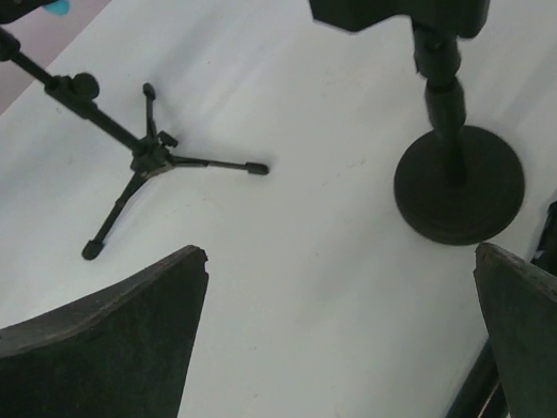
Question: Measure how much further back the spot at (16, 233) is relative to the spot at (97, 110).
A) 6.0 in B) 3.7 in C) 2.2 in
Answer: A) 6.0 in

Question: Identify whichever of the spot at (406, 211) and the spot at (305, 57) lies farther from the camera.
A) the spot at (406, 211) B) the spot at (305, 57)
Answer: B) the spot at (305, 57)

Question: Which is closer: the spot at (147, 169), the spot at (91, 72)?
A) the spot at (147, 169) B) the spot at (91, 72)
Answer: A) the spot at (147, 169)

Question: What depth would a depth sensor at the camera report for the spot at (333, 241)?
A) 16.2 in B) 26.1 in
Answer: A) 16.2 in

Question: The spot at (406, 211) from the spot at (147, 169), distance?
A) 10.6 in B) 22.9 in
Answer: A) 10.6 in

